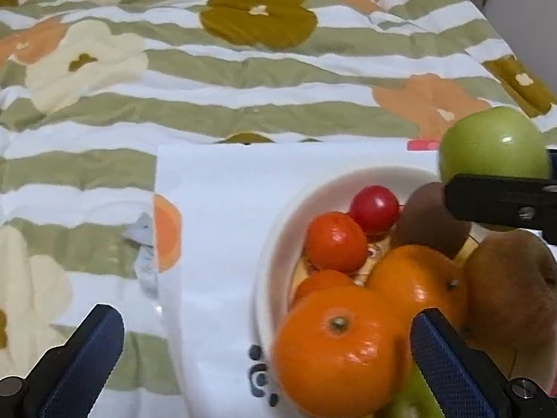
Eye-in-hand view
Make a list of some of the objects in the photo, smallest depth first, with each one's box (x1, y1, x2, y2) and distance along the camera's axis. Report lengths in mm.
1. orange fruit: [365, 245, 468, 330], 168 mm
2. orange fruit: [291, 269, 355, 307], 188 mm
3. orange fruit: [304, 211, 369, 274], 200 mm
4. brown kiwi: [390, 182, 471, 259], 212 mm
5. red cherry tomato: [348, 185, 400, 235], 227 mm

